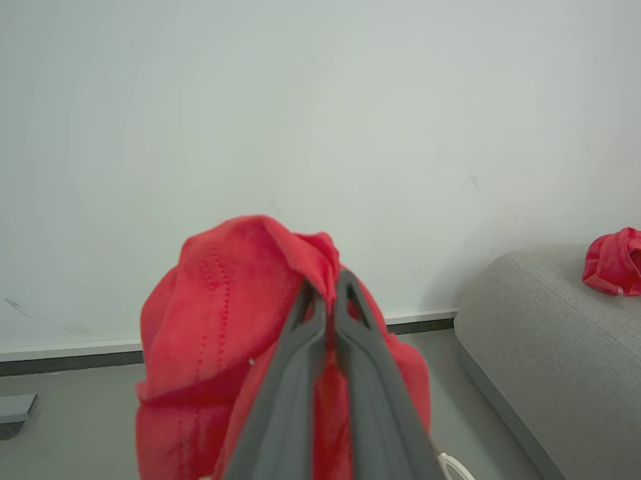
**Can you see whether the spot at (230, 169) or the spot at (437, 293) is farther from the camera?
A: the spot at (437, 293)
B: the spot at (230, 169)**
A

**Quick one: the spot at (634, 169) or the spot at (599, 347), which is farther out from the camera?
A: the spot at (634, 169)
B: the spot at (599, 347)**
A

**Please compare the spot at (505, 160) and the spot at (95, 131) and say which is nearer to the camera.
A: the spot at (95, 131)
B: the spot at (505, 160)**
A

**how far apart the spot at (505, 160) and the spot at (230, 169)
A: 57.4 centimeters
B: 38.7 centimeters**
A

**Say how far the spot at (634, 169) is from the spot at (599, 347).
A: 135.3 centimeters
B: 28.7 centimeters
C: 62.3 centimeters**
C

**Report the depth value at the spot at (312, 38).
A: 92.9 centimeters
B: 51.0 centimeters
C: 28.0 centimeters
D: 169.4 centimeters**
B

